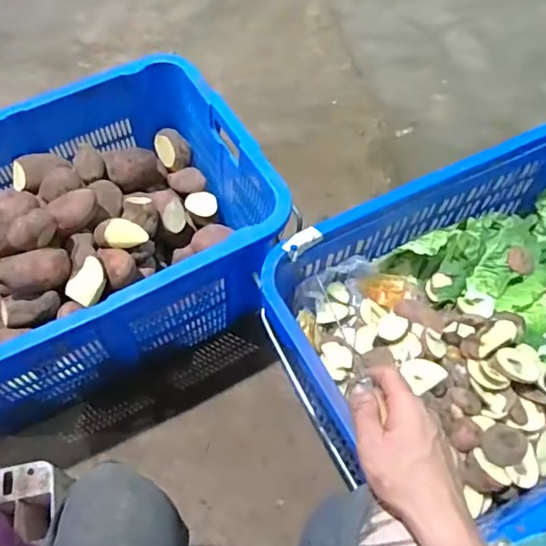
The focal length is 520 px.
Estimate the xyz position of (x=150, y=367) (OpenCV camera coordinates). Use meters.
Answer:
(-0.241, 0.184, 0.990)

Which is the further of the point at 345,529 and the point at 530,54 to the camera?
the point at 530,54

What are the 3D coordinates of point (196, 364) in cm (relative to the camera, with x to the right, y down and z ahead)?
(-15.3, 18.0, 101.1)

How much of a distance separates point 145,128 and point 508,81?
105.2 centimetres

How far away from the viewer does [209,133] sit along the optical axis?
0.959 meters

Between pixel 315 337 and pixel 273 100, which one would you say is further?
pixel 273 100

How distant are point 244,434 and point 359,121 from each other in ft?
2.847

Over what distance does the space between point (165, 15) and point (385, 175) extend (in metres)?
0.859

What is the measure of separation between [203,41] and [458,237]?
3.284 ft

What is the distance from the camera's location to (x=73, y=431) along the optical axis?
3.087 ft

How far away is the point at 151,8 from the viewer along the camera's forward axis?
62.80 inches

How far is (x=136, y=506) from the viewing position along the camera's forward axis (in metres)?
0.459

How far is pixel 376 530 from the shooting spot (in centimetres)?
46.4

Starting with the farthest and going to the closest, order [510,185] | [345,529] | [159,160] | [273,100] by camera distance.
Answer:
[273,100], [159,160], [510,185], [345,529]

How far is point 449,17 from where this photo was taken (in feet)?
5.130

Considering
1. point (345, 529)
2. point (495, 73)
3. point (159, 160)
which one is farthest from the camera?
point (495, 73)

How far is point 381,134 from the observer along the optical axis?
1348mm

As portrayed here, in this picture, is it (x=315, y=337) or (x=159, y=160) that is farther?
(x=159, y=160)

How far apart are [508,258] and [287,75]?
731 mm

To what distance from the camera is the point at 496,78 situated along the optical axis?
151.5 centimetres

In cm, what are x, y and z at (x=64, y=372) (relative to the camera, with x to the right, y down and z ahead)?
(-33.9, 16.1, 80.8)

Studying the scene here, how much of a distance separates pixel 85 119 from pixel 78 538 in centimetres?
77.1

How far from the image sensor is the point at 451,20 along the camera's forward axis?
1557mm
